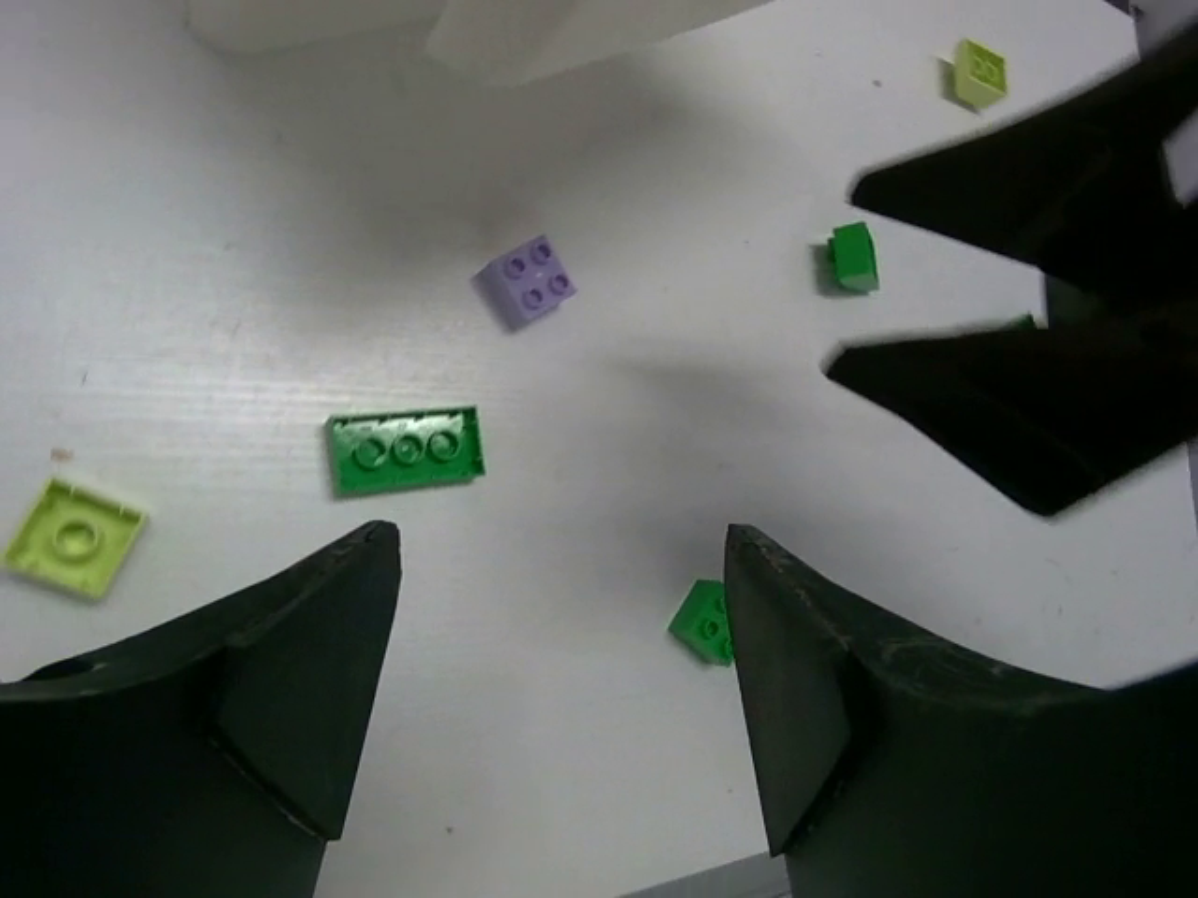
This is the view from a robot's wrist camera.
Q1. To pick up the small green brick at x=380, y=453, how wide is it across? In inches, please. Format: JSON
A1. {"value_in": 1.3}

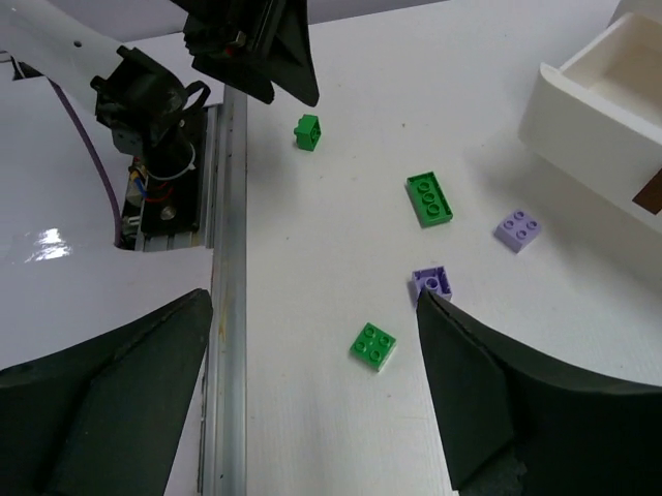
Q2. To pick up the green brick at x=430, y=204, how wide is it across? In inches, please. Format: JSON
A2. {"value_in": 1.4}

